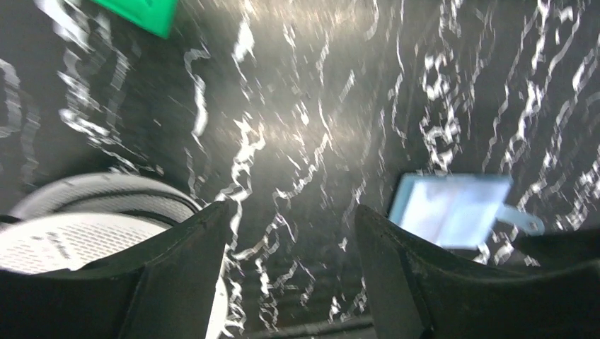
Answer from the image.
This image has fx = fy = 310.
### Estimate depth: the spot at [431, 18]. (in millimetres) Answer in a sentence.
Along the camera's viewing axis, the spot at [431, 18] is 273 millimetres out.

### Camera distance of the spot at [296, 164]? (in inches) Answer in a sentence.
The z-distance from the camera to the spot at [296, 164] is 12.0 inches.

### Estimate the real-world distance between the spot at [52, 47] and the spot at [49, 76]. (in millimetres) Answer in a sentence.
The vector from the spot at [52, 47] to the spot at [49, 76] has a length of 21 millimetres.

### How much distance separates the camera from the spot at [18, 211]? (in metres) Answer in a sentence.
The camera sees the spot at [18, 211] at a depth of 0.258 metres.

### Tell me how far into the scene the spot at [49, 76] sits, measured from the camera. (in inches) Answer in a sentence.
From the lens, the spot at [49, 76] is about 8.9 inches away.

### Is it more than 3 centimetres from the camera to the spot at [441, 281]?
yes

